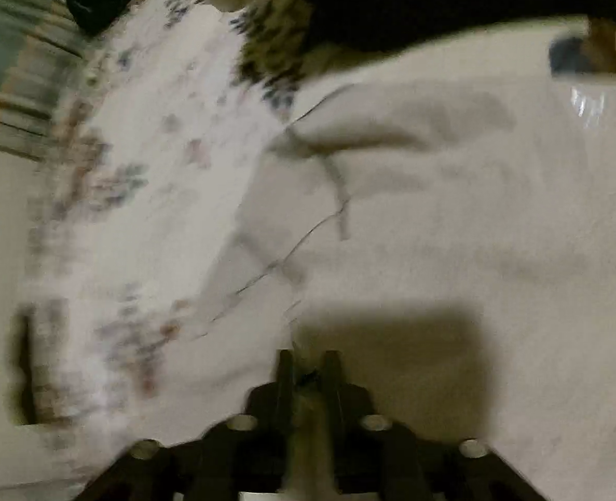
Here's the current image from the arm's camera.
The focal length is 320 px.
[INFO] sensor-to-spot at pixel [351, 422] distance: 6.9 cm
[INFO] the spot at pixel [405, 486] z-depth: 4.6 cm
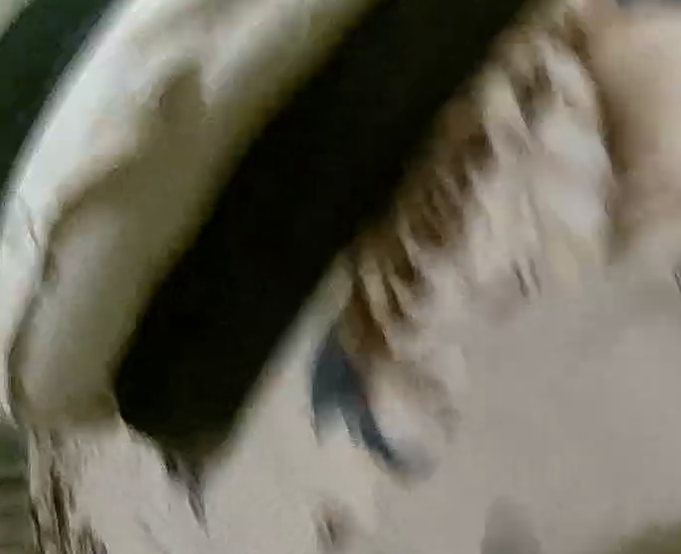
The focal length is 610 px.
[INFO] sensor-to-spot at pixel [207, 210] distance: 29.1 cm
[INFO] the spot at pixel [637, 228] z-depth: 18.3 cm
